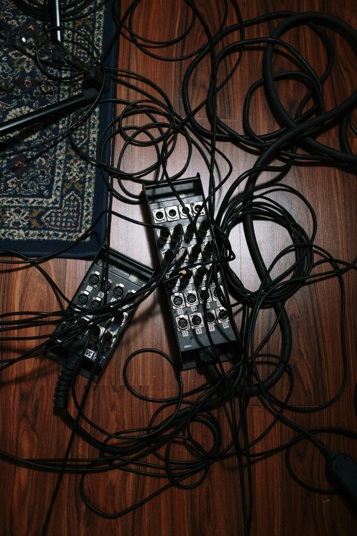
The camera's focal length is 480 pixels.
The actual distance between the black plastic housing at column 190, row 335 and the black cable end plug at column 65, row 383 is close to 0.274 m.
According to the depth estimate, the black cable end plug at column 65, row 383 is 0.980 m from the camera.
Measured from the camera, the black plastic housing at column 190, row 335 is 0.990 m away.
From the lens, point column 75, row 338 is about 1.004 m away.
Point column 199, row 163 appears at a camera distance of 1.125 m.
